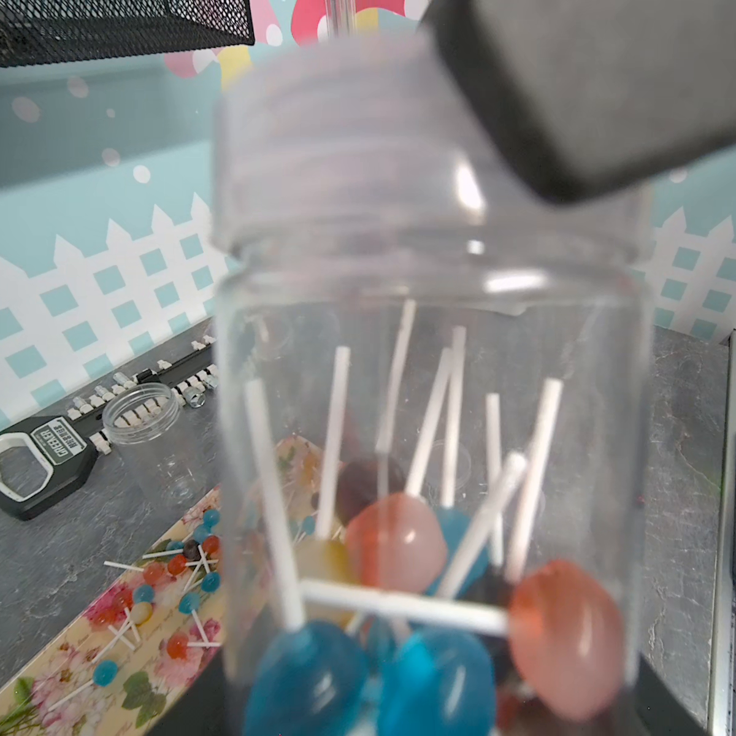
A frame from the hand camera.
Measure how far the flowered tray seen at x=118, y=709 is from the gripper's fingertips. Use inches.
~13.5 inches.
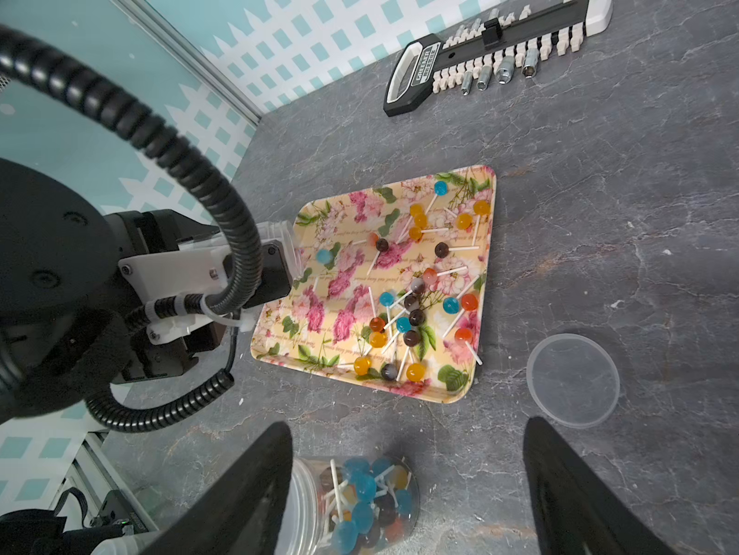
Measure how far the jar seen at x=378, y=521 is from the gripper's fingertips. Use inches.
~5.5 inches.
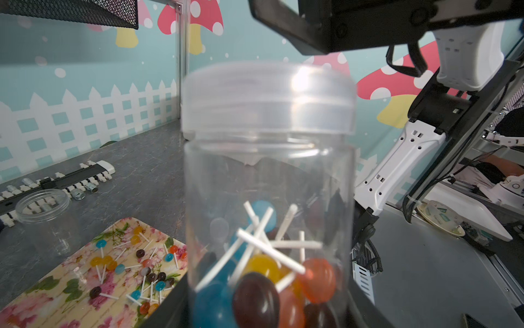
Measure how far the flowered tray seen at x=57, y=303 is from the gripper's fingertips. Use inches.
~15.0 inches.
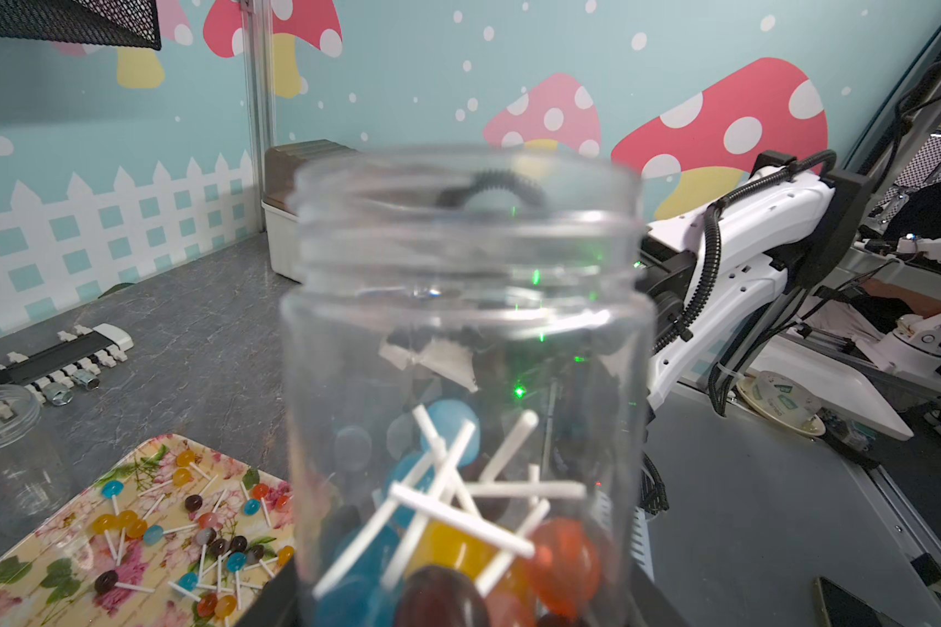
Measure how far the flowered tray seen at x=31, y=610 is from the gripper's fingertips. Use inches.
~15.5 inches.
